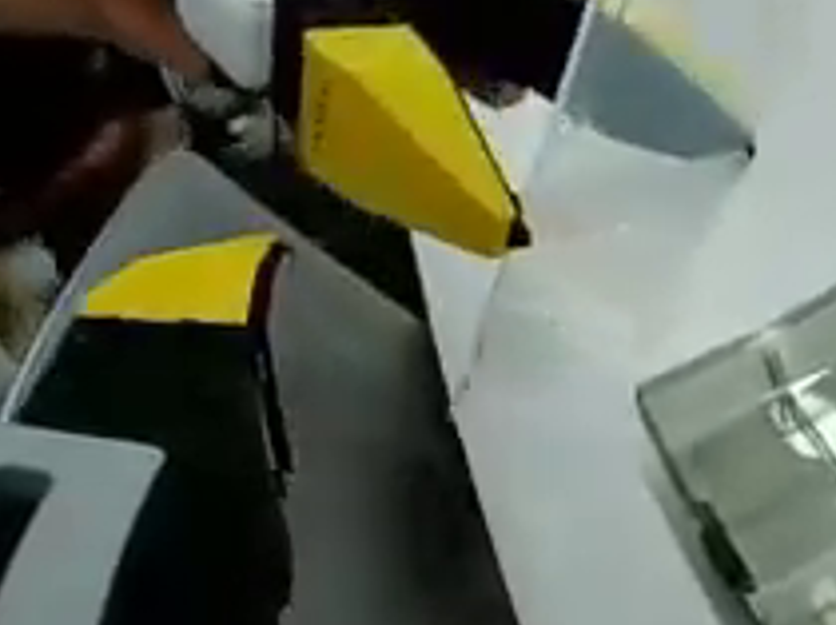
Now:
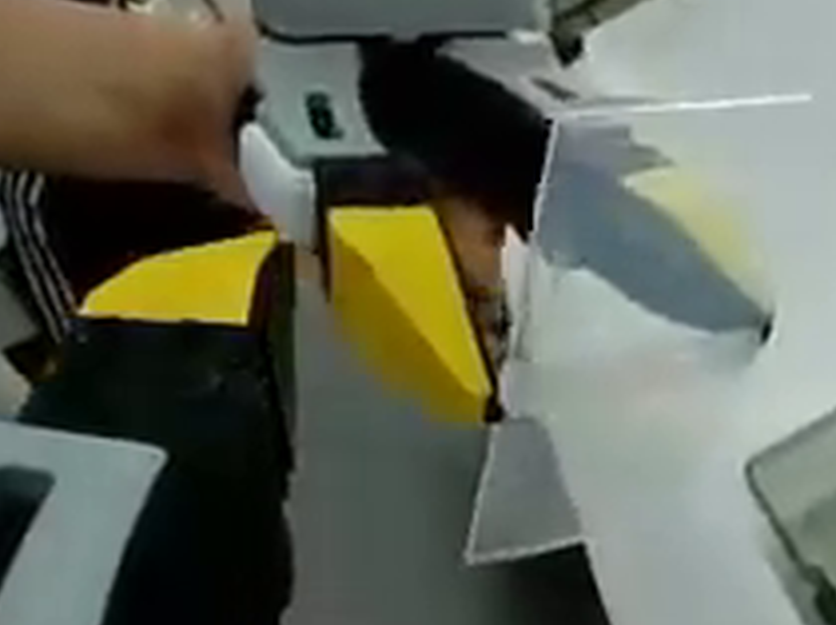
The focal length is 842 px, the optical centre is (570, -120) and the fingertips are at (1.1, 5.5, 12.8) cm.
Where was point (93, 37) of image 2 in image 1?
out of view
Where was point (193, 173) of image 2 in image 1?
[90, 21]
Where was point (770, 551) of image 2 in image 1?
[656, 482]
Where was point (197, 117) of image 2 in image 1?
out of view
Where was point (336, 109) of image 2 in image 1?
out of view
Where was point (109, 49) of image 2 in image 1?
out of view
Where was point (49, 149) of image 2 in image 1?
out of view
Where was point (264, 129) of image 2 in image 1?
out of view
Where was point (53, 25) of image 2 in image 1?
out of view
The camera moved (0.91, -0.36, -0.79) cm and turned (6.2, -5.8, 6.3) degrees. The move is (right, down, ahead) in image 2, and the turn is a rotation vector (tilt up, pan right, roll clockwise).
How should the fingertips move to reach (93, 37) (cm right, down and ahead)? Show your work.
In image 1: out of view, so can't triangulate
Estimated depth ≈ 28.2 cm
Right of the camera ≈ -18.4 cm
Down from the camera ≈ 6.1 cm
From the fingertips = (right, down, depth) − fingertips = (-18.4, 6.1, 28.2) − (1.1, 5.5, 12.8) = (-19.5, 0.6, 15.4) cm
Would the fingertips close on that exact spot? no
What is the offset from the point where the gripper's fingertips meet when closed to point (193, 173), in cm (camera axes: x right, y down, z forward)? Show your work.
In image 1: (90, 21)
Lens distortion: too large to triangulate
Estimated depth ≈ 27.1 cm
Right of the camera ≈ -13.8 cm
Down from the camera ≈ 10.7 cm
From the fingertips = (right, down, depth) − fingertips = (-13.8, 10.7, 27.1) − (1.1, 5.5, 12.8) = (-14.9, 5.2, 14.3) cm
Would the fingertips close on that exact spot? no
